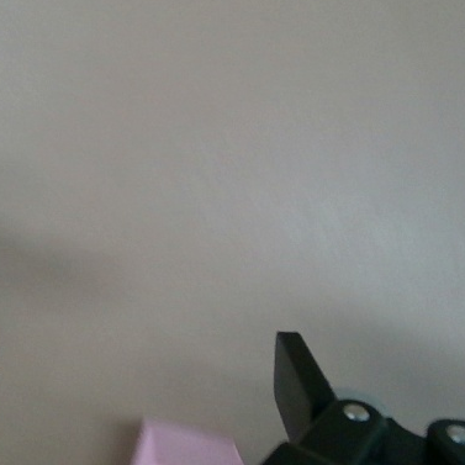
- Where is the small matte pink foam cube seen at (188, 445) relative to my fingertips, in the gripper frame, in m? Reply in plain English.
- The TCP reaches the small matte pink foam cube seen at (188, 445) after a tool-frame translation of 0.026m to the right, 0.140m down and 0.153m forward.
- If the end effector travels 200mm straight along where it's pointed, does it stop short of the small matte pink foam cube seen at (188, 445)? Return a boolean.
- false
